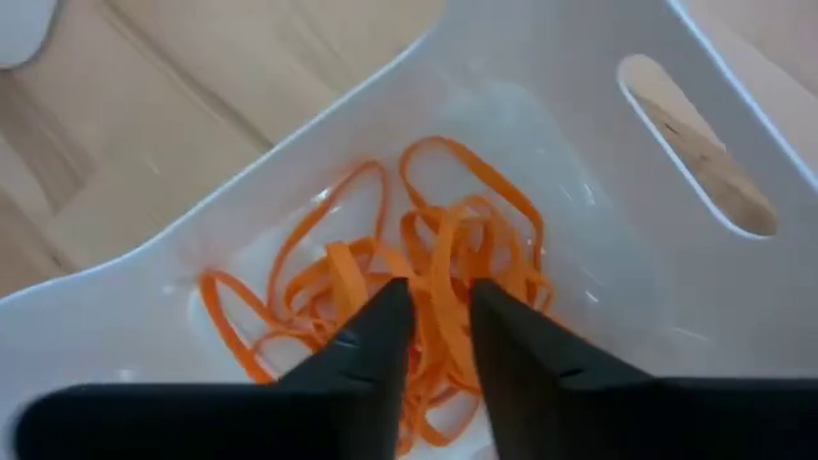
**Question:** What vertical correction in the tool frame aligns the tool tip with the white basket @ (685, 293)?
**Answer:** Down 2.6 cm.

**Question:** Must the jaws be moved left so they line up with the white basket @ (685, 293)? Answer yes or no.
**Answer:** No.

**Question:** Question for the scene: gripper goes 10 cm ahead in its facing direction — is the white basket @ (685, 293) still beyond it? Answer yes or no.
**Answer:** No.

